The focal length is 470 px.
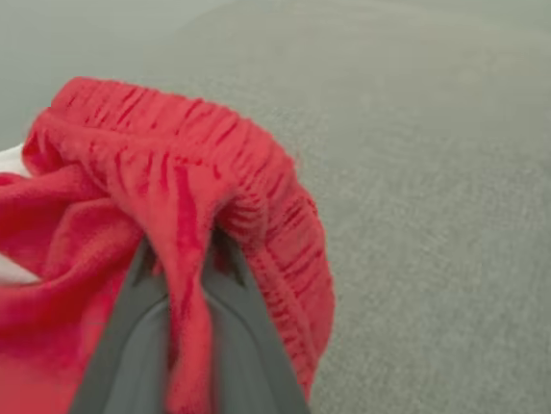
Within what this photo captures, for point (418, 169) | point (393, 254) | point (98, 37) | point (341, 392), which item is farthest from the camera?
point (98, 37)

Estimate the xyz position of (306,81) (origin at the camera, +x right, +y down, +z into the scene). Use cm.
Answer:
(2.3, -9.8, 37.7)

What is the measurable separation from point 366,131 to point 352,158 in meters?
0.034

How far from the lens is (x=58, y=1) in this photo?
1.955ft

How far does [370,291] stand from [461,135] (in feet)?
0.500

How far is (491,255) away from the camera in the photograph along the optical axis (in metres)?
0.262

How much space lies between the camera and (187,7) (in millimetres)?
842

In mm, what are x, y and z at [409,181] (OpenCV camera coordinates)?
(76, -15, 296)

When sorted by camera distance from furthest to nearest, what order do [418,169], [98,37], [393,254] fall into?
[98,37] > [418,169] > [393,254]

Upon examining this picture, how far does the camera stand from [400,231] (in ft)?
0.869

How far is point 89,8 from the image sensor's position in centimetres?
64.7

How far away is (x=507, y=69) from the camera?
411 millimetres

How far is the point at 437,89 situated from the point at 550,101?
77 millimetres

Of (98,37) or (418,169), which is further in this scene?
(98,37)

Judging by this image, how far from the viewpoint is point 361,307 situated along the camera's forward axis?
0.746 feet

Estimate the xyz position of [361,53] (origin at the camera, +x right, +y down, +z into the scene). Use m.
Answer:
(0.071, -0.130, 0.417)

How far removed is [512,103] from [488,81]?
1.25 inches

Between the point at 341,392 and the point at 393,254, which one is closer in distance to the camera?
the point at 341,392

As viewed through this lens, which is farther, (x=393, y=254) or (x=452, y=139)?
(x=452, y=139)

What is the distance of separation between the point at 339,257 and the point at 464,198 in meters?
0.089

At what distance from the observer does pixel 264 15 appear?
476mm

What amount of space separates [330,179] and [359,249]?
54mm

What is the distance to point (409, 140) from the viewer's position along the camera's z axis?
32.6 cm
